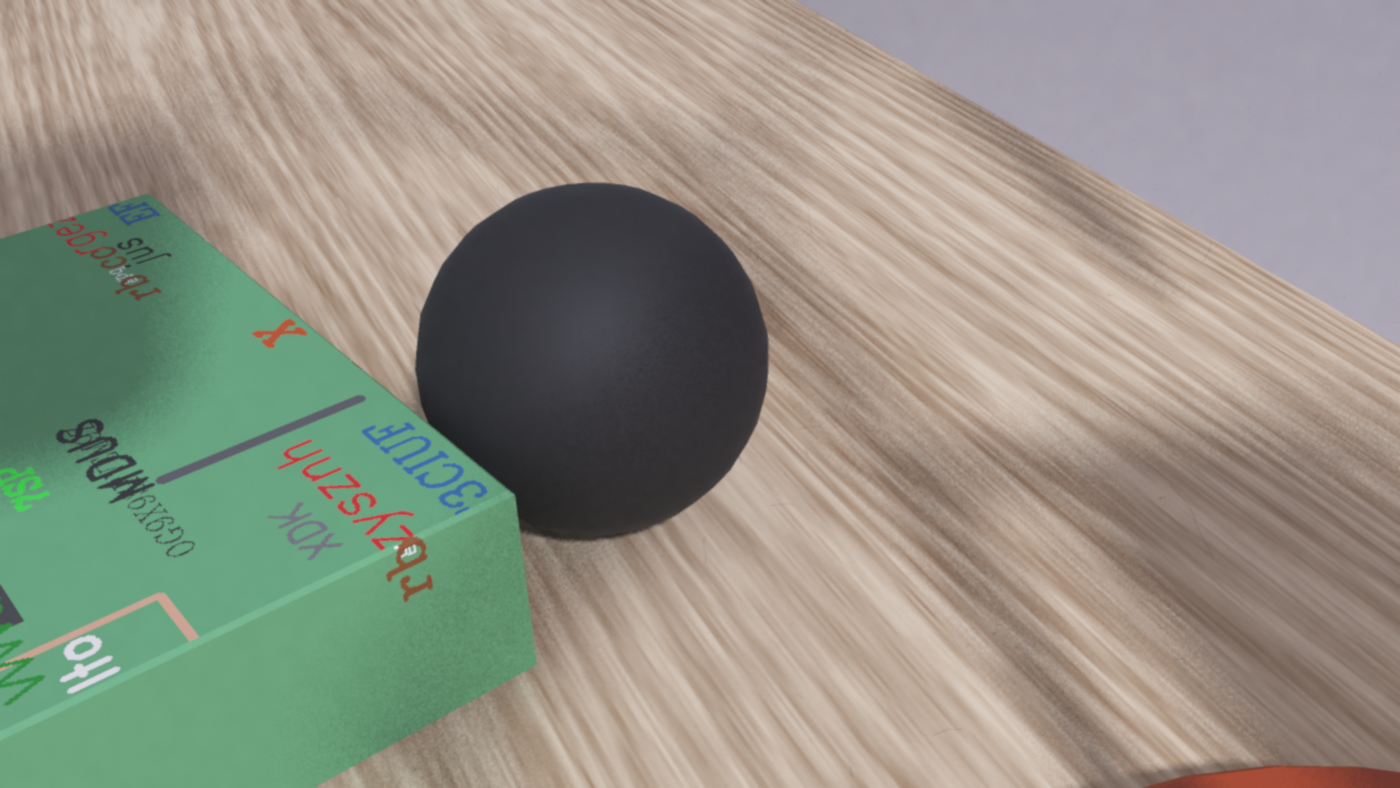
> the depth at the ball seen at (594, 356)?
Options: 25.1 cm | 14.0 cm | 7.8 cm
25.1 cm
> please estimate depth for the spot at pixel (244, 132)
Options: 96.3 cm | 47.1 cm | 23.0 cm
47.1 cm
> the depth at the spot at pixel (127, 677)?
Options: 20.9 cm | 60.5 cm | 35.5 cm
20.9 cm
> Say which is more distant from the camera: the spot at pixel (321, 319) or the spot at pixel (857, 133).
Options: the spot at pixel (321, 319) | the spot at pixel (857, 133)
the spot at pixel (857, 133)
